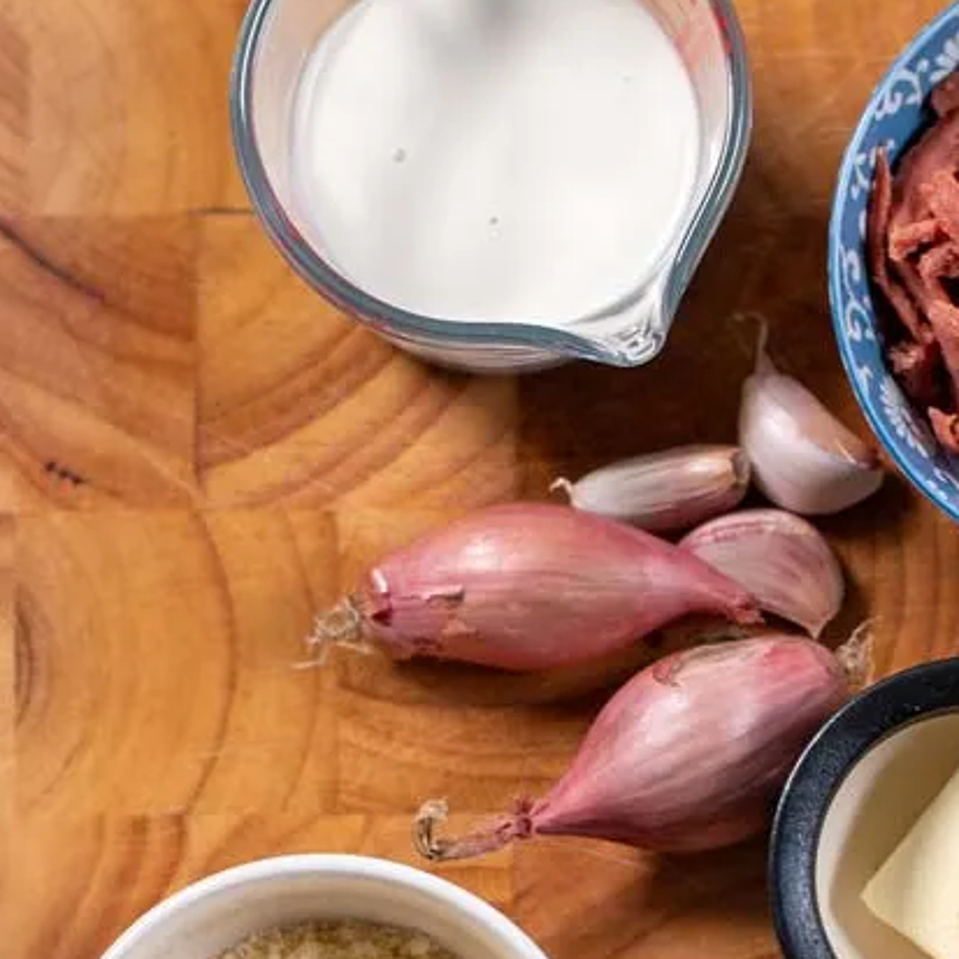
### What does the garlic clove @ <665, 486> measure across, in metres?
0.018 m.

### Give me the depth of the small dark blue bowl @ <888, 802>. (Unit: metres)
0.765 m.

### distance from camera to the garlic clove @ <665, 486>, in metres?
0.775 m.

### How long is the garlic clove @ <665, 486> please, in metres?
0.045 m.

